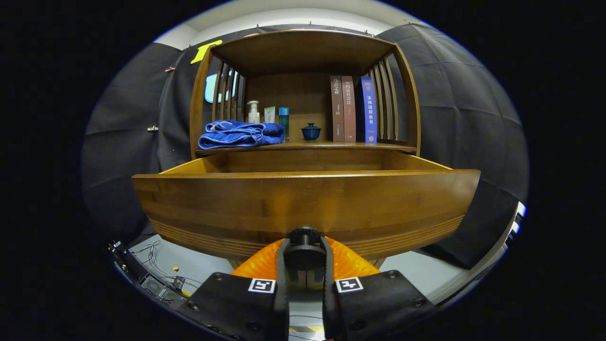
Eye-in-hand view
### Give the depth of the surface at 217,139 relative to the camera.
~11.7 inches

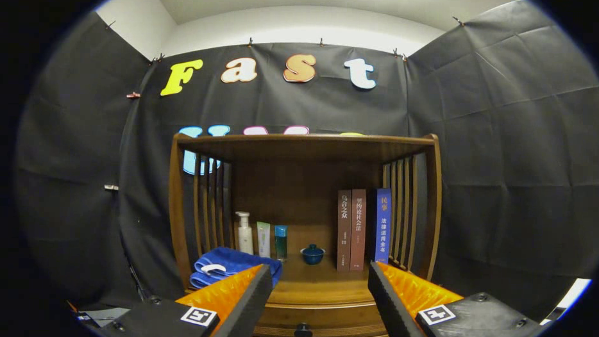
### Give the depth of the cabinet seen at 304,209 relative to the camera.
~27.5 inches

